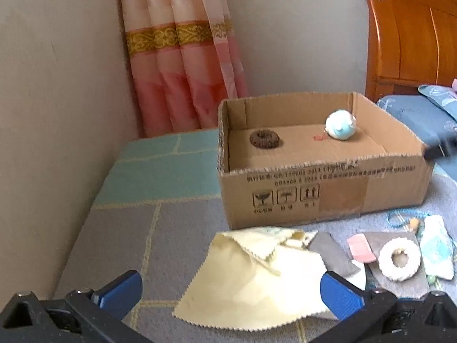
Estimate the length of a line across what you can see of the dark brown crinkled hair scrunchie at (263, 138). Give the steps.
True span ≈ 4.6 cm
Edges: (249, 138), (279, 138)
Span in the image = 279 − 249 = 30 px
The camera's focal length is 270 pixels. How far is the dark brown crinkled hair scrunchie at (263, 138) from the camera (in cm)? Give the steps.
Distance = focal length × true span / span in the image = 270 × 4.6 / 30 = 41.4 cm
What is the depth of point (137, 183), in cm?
39.4
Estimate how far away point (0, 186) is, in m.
0.193
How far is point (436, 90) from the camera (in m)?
0.830
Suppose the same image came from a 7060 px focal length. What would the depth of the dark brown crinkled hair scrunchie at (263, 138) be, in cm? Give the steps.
Distance = focal length × true span / span in the image = 7060 × 4.6 / 30 = 1082.5 cm
